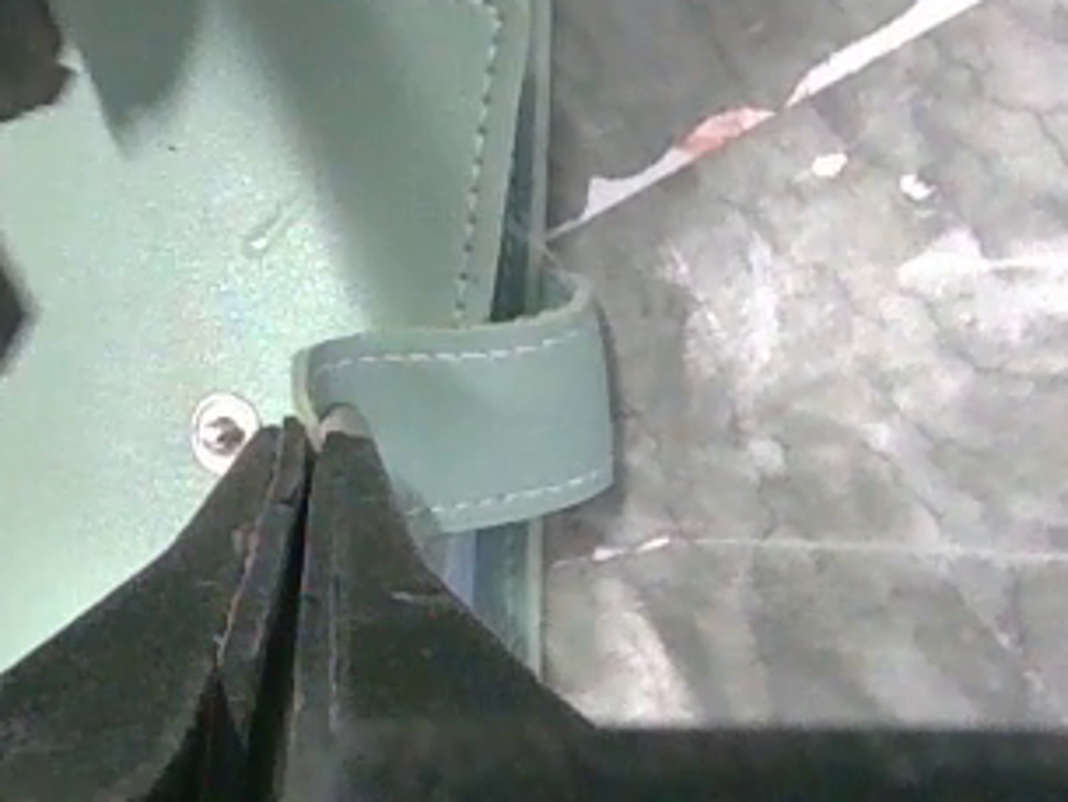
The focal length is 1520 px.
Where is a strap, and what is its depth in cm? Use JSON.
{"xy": [474, 429], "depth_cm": 15.6}
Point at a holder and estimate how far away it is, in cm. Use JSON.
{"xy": [260, 180], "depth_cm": 16.9}
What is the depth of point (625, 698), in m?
0.173
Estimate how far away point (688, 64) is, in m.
0.166
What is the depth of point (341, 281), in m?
0.164
